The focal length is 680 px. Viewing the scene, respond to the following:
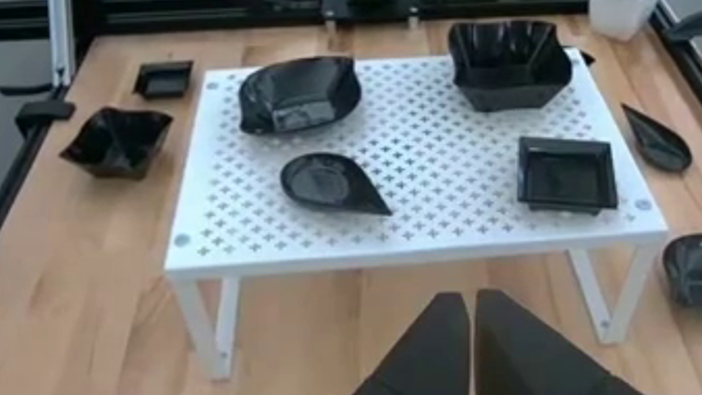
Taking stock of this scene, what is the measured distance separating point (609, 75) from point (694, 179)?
186mm

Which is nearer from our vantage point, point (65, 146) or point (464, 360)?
point (464, 360)

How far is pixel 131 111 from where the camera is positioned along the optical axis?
0.708m

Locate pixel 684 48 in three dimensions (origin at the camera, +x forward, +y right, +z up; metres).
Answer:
(0.776, 0.402, 0.179)

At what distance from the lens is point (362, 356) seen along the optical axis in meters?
0.521

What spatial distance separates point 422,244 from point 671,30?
55.2 centimetres

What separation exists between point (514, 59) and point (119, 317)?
0.380m

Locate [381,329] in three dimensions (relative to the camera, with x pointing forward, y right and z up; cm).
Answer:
(53.7, 2.5, -10.5)

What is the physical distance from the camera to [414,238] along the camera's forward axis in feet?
1.389

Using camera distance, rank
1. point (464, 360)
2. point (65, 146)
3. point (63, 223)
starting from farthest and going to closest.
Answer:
point (65, 146) → point (63, 223) → point (464, 360)

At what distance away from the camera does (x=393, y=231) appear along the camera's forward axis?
429mm

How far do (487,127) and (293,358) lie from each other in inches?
9.06

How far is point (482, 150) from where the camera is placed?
1.580 feet

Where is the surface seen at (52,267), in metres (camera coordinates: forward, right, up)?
(0.610, -0.258, -0.061)

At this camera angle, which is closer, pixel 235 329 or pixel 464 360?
pixel 464 360

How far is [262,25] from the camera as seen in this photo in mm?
880

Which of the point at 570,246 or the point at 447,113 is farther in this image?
the point at 447,113

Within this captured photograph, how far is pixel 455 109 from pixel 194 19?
0.481 m

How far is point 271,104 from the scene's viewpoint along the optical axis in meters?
0.488

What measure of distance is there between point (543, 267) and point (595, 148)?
16.1cm

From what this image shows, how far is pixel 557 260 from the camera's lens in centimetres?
57.9

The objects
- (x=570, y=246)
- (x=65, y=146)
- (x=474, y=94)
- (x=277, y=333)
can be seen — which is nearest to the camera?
(x=570, y=246)

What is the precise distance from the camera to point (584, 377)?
0.236 ft
